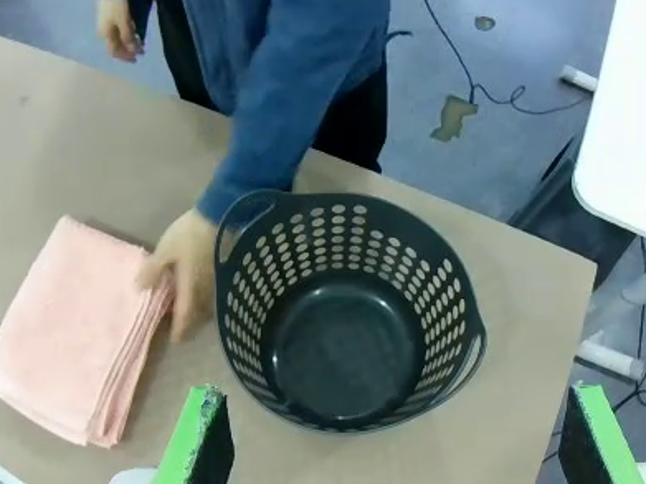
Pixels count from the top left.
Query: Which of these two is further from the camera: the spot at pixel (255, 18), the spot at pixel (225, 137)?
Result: the spot at pixel (225, 137)
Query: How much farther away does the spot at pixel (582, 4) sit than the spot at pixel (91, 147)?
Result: 134.3 centimeters
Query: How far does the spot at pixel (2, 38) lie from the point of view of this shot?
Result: 96.9 centimeters
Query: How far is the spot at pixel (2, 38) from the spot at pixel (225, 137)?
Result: 52.5 centimeters
